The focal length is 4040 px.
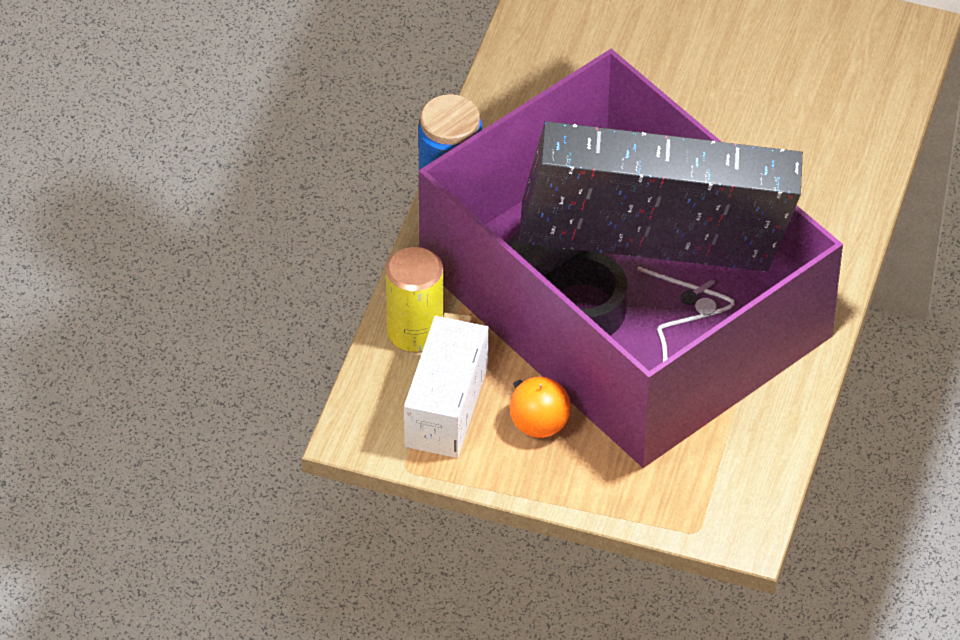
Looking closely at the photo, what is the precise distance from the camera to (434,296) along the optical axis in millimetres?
4680

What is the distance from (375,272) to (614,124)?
79.6cm

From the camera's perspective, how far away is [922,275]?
550.1cm

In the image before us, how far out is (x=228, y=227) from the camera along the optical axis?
566.7 cm

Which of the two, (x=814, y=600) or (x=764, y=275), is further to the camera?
(x=814, y=600)

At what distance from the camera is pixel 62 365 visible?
18.081 feet

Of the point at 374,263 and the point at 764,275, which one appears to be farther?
the point at 374,263

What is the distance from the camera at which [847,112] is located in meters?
4.992

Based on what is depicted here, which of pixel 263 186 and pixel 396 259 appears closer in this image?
pixel 396 259

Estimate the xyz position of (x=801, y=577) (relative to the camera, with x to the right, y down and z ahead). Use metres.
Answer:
(0.421, 0.337, 5.297)

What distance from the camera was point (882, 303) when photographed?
5572mm

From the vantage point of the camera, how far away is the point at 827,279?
4.664 meters

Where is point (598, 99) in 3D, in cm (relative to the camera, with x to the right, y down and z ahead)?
(14.3, -26.5, 486.7)

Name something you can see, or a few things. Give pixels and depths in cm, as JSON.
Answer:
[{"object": "can", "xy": [413, 296], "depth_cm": 466.4}]

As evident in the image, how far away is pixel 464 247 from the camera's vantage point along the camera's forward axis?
4.712m

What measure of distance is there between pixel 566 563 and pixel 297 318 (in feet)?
1.804

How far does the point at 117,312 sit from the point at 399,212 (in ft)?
1.402

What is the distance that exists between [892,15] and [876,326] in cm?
61.1
